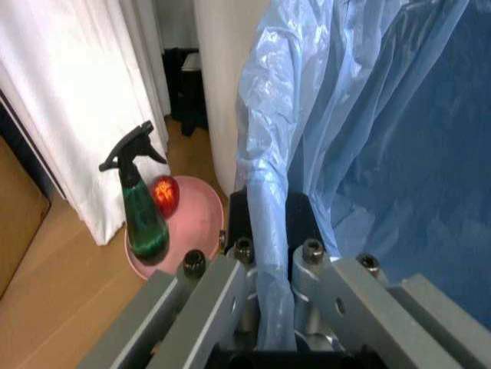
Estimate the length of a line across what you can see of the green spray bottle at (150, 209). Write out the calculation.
Actual span ~ 20.5 cm
Endpoints: (122, 138), (166, 250)
Span in the image = sqrt((166 - 122)**2 + (250 - 138)**2) = 120 px
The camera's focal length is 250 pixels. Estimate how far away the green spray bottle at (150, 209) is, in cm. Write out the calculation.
Distance from the camera = focal length * actual span / span in the image = 250 * 20.5 / 120 = 42.7 cm
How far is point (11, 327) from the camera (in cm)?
46.0
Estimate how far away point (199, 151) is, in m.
0.691
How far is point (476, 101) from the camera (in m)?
0.178
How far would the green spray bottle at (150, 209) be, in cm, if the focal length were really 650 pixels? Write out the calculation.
Distance from the camera = focal length * actual span / span in the image = 650 * 20.5 / 120 = 111.0 cm
